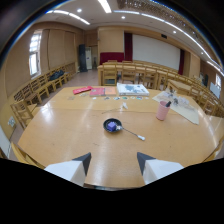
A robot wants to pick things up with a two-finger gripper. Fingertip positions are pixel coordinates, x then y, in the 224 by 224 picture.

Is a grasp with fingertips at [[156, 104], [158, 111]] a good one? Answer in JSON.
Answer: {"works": false, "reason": "slips"}

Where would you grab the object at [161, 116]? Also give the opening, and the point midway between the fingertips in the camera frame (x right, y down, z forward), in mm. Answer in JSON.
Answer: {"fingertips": [[165, 103], [169, 110]], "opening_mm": 77, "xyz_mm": [335, -35, 454]}

